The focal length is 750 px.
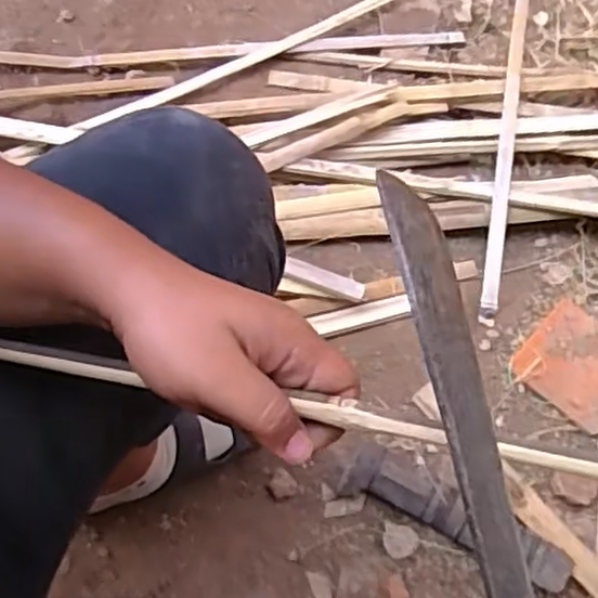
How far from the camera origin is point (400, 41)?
1.051 meters

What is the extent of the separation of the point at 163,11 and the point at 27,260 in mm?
820

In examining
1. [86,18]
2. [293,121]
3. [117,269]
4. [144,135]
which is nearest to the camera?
[117,269]

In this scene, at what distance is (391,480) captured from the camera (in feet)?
2.579

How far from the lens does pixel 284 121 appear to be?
3.068 ft

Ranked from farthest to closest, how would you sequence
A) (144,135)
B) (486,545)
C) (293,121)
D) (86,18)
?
(86,18)
(293,121)
(144,135)
(486,545)

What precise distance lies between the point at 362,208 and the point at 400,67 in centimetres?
25.5

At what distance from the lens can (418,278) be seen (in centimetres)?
31.8

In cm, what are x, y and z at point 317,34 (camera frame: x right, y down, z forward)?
(2.6, -37.4, 104.3)

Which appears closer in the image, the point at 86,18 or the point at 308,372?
the point at 308,372

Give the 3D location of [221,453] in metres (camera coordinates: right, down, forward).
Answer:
(-0.080, 0.156, 0.769)

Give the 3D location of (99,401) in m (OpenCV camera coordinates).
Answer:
(-0.119, 0.060, 0.446)

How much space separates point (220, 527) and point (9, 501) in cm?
40.0

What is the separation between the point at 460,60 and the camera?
103.9 cm

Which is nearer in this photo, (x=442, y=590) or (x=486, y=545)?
(x=486, y=545)

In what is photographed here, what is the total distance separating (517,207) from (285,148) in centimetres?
29.1

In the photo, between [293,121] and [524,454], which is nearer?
[524,454]

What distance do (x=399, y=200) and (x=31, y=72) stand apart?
2.741 ft

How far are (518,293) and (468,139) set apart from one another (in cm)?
20.6

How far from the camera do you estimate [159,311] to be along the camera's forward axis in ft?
1.113

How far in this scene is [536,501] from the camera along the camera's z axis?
81.9 centimetres

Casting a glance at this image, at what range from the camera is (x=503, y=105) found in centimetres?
97.9

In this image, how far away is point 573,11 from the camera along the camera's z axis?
106.2 centimetres
